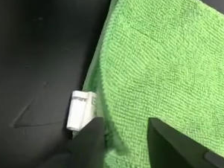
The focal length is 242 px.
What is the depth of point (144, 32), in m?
0.15
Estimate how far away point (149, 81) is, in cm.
14.7
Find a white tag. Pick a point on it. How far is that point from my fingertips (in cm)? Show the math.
Where the fingertips would meet: at (126, 126), depth ~ 10.9 cm
White tag: at (79, 111), depth ~ 12.6 cm
Ahead = object depth - fingertip depth = 12.6 - 10.9 = 1.7 cm
Right of the fingertips ~ -2.3 cm
Down from the fingertips ~ -0.5 cm
Distance = sqrt(ahead**2 + right**2 + down**2) = sqrt(1.7**2 + (-2.3)**2 + (-0.5)**2) = 2.9 cm
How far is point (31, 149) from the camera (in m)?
0.12
